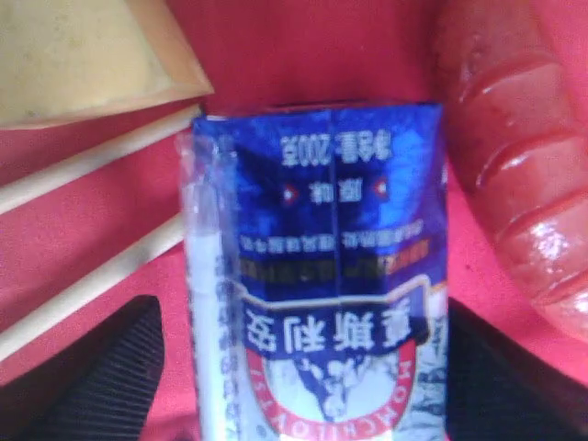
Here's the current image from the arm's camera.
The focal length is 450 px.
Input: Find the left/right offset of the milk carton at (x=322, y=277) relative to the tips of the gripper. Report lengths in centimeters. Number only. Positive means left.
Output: -0.4
